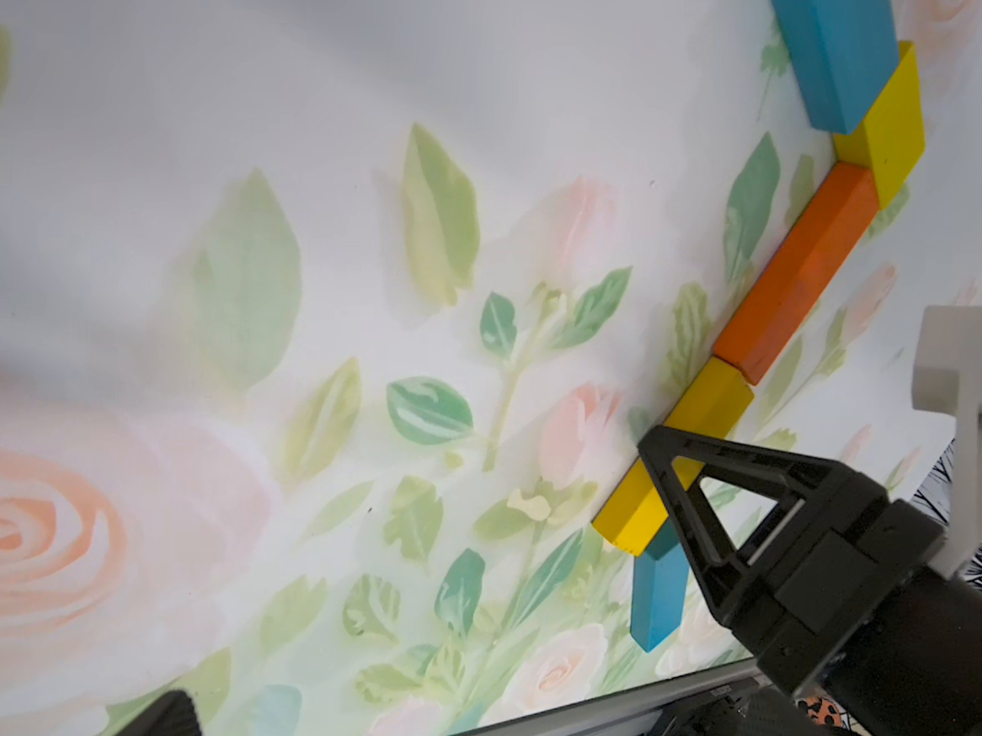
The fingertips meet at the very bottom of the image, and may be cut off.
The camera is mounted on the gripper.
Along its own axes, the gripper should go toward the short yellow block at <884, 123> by one hundred fifty-four millimetres to the right and eighty millimetres up.
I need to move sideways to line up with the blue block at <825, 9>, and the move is one hundred four millimetres to the right.
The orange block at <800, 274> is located two hundred eleven millimetres from the end effector's fingertips.
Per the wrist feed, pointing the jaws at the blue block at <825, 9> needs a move up.
